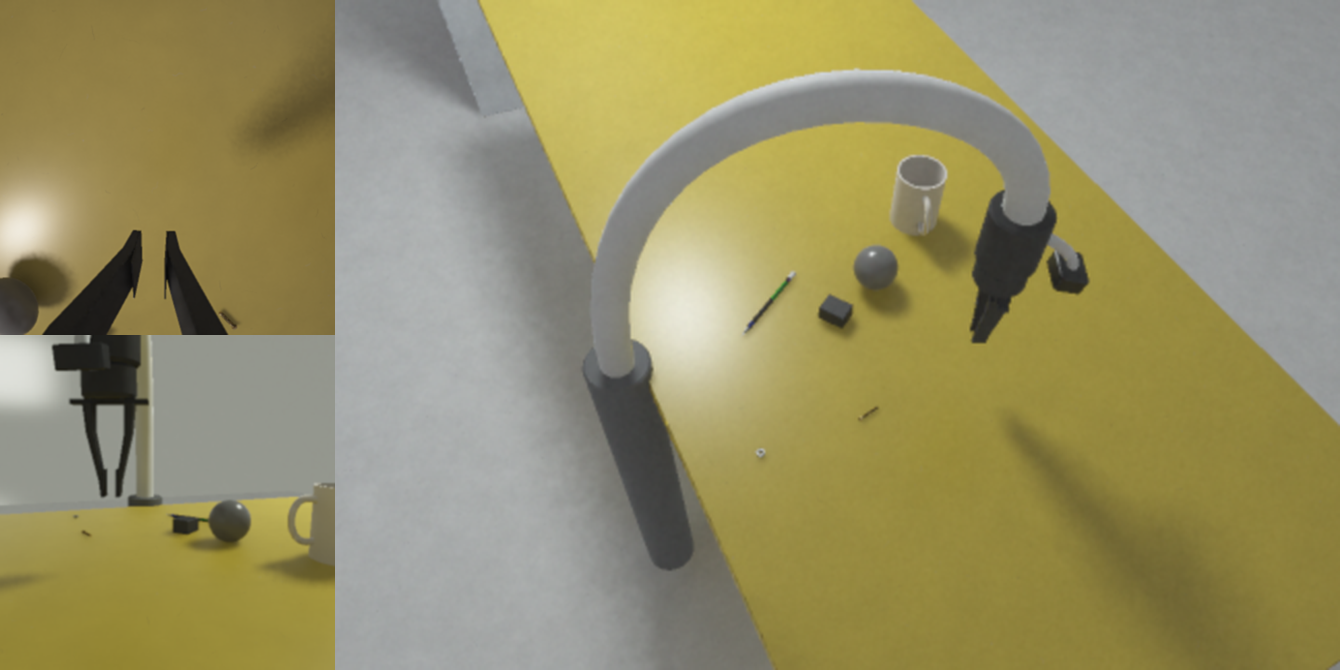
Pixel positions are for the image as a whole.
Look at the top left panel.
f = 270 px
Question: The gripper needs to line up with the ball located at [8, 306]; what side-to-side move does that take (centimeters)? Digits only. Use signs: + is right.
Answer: -14.4

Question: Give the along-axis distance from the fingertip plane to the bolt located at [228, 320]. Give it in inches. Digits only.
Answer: 3.2

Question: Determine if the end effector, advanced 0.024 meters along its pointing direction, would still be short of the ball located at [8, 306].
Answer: Yes.

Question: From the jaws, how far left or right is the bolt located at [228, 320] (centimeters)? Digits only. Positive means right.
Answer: 7.0

